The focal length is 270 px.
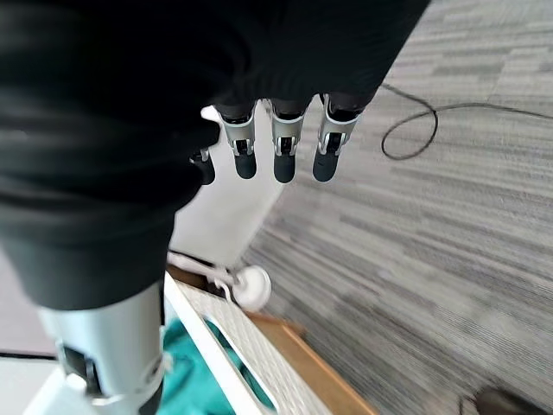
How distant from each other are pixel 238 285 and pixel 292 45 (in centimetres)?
82.9

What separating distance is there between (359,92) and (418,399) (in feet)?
2.164

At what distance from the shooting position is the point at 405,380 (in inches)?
22.15

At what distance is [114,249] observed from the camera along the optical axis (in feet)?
0.197

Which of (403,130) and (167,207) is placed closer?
(167,207)

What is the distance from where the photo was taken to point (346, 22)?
0.067 meters

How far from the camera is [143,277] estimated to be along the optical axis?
0.219 ft

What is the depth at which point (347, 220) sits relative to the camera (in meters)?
0.758

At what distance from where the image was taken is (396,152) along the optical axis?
0.746 meters

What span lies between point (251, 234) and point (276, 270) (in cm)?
17.1

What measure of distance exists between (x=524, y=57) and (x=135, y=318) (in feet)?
3.177

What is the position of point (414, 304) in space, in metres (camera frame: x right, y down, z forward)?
(0.333, 0.185, 0.603)

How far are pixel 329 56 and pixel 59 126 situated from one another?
0.068 m

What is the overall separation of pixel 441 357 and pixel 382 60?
2.128ft

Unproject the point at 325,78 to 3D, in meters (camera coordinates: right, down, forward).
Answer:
(0.019, -0.044, 0.083)

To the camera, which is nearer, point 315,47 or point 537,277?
point 315,47

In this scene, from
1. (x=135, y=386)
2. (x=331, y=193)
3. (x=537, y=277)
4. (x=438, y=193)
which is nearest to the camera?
(x=135, y=386)

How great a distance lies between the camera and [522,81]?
62.8 centimetres

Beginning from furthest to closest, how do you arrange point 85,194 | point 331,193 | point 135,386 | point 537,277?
point 331,193, point 537,277, point 135,386, point 85,194

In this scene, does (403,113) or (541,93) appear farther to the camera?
(403,113)

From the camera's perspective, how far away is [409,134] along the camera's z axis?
74.1 centimetres

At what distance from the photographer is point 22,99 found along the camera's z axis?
0.153 ft

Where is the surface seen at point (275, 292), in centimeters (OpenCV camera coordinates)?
(3.4, 21.4, 81.0)
